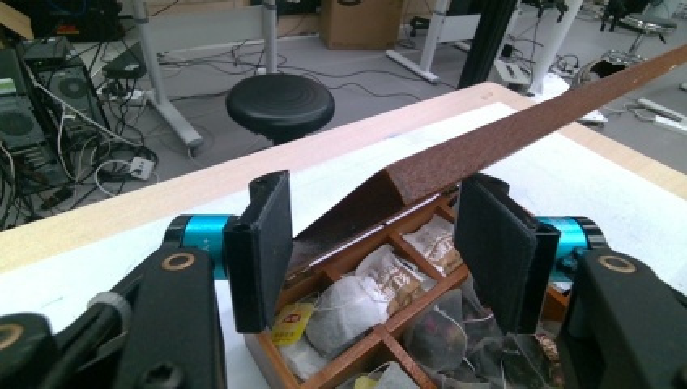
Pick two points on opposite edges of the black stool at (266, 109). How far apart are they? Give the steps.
Actual size ~ 29.3 cm
Edges: (235, 120), (326, 90)
Size in pixels = sqrt((326 - 235)**2 + (120 - 90)**2) = 96 px
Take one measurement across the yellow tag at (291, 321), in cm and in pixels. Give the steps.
Actual size ~ 2.8 cm
Edges: (281, 344), (300, 303)
Size in pixels = sqrt((300 - 281)**2 + (344 - 303)**2) = 45 px
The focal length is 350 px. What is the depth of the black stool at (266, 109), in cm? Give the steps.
Depth = focal length * actual size / size in pixels = 350 * 29.3 / 96 = 106.8 cm
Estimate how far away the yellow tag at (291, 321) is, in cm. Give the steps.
Depth = focal length * actual size / size in pixels = 350 * 2.8 / 45 = 21.8 cm
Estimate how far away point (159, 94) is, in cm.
159.9
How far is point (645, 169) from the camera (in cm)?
52.3
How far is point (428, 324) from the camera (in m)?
0.23
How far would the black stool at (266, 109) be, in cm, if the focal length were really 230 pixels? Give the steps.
Depth = focal length * actual size / size in pixels = 230 * 29.3 / 96 = 70.2 cm
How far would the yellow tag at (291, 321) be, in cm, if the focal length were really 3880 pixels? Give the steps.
Depth = focal length * actual size / size in pixels = 3880 * 2.8 / 45 = 241.4 cm
